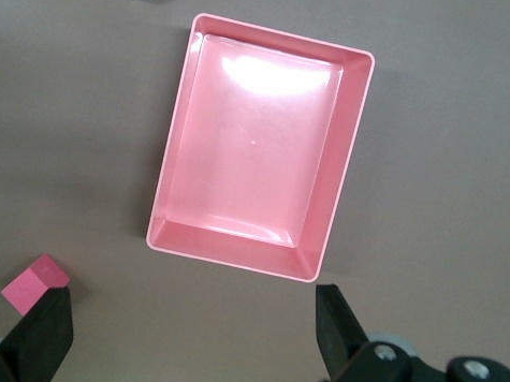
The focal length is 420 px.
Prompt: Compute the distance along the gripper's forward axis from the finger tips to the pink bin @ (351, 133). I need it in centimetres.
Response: The axial distance from the jaws to the pink bin @ (351, 133) is 39.5 centimetres.

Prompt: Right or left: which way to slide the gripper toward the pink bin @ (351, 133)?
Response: With the gripper as reference, the pink bin @ (351, 133) sits to the right.

